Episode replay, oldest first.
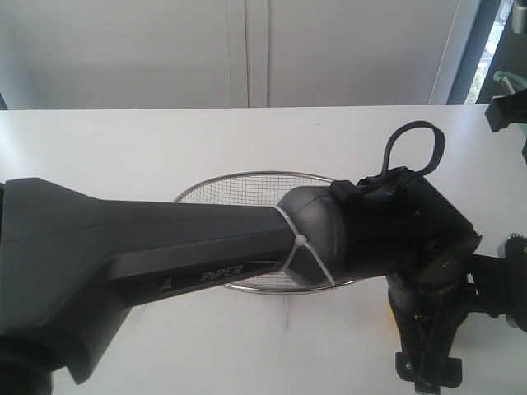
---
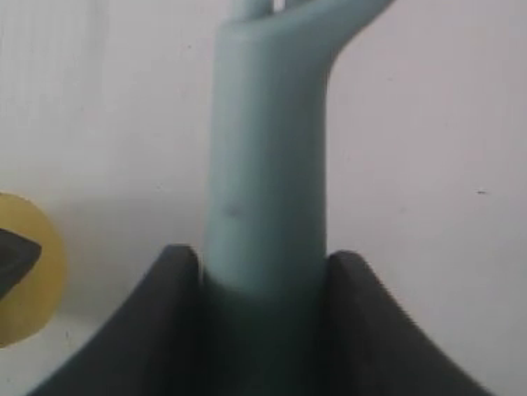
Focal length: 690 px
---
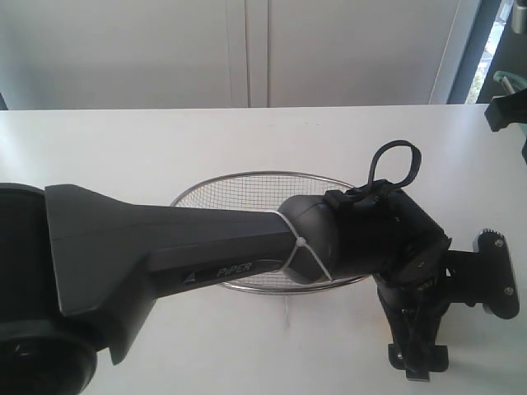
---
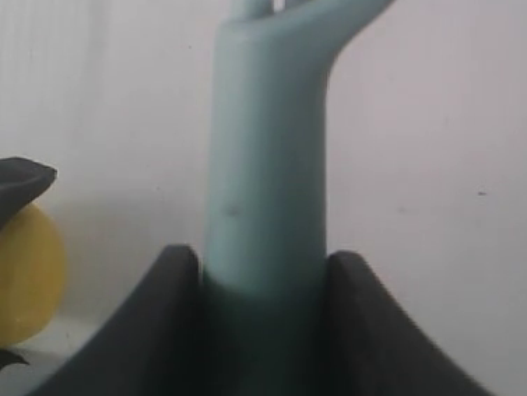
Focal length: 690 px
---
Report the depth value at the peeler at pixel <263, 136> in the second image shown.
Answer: 0.103 meters from the camera.
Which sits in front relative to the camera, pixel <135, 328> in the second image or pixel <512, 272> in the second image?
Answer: It looks like pixel <135, 328> in the second image is nearer.
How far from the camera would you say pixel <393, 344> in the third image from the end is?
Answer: I'd estimate 0.088 meters.
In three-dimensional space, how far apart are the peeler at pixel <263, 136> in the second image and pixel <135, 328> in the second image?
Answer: Just about 0.033 meters.
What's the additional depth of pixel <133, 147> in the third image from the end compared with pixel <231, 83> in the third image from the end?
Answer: Pixel <133, 147> in the third image from the end sits 0.235 meters further back.
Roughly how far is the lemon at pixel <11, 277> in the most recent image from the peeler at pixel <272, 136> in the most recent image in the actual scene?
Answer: Around 0.220 meters.
